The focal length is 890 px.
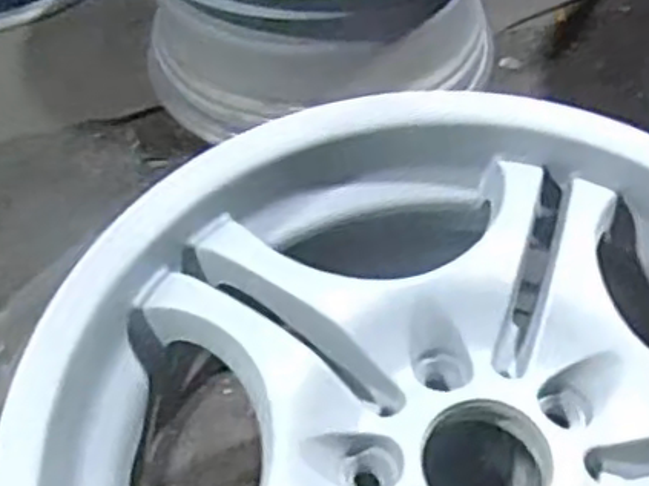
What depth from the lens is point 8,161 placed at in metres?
1.14

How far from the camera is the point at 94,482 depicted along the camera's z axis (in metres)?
0.46

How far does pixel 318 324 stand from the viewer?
1.627 feet

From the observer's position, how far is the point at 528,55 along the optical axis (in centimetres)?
117.2

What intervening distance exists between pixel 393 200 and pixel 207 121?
57.1 centimetres

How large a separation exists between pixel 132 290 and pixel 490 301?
19.9 centimetres

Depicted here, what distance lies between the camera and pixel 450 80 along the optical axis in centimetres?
110.8

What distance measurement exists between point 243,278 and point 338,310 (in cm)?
6.1

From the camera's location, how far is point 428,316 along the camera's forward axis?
49.8 cm

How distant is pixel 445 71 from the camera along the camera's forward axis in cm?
110.1

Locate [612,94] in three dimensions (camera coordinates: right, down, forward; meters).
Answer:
(0.362, -0.186, 1.096)

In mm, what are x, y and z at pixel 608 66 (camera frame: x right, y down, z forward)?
(369, -228, 1138)

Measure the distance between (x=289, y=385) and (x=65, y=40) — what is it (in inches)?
36.75

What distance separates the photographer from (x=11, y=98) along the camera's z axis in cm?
123.7

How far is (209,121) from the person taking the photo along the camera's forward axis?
111.0 cm

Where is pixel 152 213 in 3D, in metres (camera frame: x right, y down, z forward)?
(-0.092, -0.015, 0.496)

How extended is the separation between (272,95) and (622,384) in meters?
0.71

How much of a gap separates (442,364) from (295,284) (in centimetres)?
9.6
